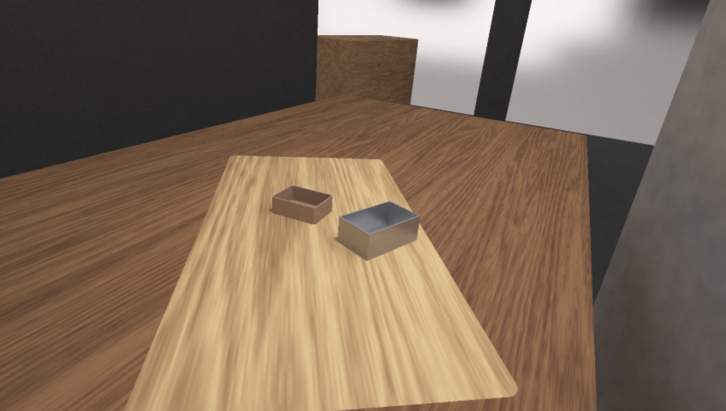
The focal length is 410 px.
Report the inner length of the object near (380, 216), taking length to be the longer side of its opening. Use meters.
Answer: 0.079 metres.
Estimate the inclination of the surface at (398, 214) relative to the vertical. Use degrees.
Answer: 0 degrees.
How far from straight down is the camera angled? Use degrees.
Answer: 66 degrees.
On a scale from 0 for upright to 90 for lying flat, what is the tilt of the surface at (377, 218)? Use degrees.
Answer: 0 degrees.
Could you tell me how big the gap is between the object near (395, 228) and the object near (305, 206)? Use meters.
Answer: 0.050 metres.
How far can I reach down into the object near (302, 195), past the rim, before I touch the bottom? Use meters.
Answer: 0.021 metres.
